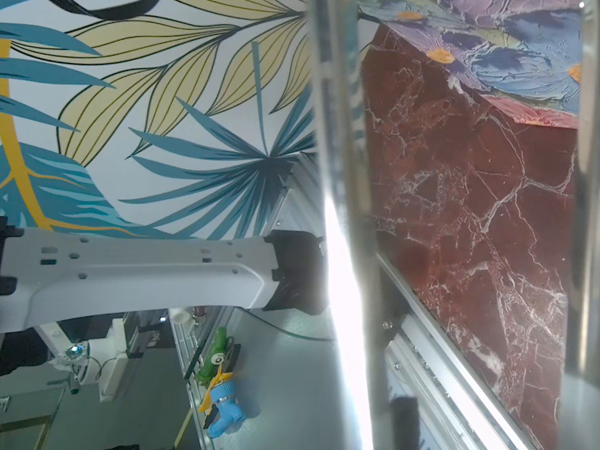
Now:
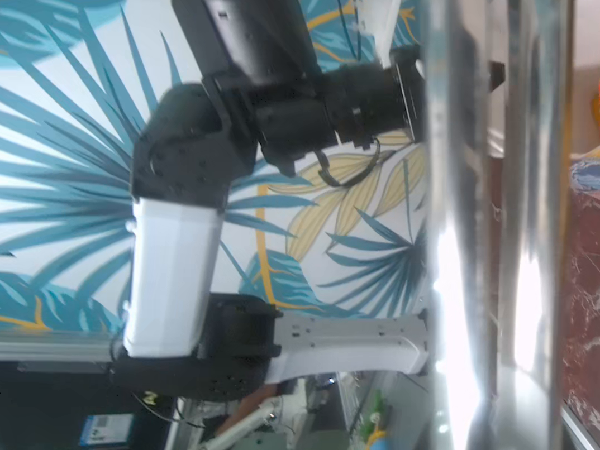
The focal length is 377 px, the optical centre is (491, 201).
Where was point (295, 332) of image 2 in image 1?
[47, 258]
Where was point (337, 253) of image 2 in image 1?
[150, 158]
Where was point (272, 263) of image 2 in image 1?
[35, 164]
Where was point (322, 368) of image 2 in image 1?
[105, 305]
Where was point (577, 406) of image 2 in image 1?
[457, 333]
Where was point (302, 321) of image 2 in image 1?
[64, 242]
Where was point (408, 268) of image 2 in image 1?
[262, 185]
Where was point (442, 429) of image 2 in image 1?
moved
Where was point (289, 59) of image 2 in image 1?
moved
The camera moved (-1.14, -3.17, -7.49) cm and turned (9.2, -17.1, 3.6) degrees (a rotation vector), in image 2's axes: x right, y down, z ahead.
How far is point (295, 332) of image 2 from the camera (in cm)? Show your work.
Same point in image 1: (47, 258)
Lens distortion: small, but non-square pixels can throw off triangulation
Depth ≈ 44.6 cm
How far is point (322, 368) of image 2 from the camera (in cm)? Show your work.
Same point in image 1: (105, 305)
Lens distortion: small, but non-square pixels can throw off triangulation
Depth ≈ 46.8 cm
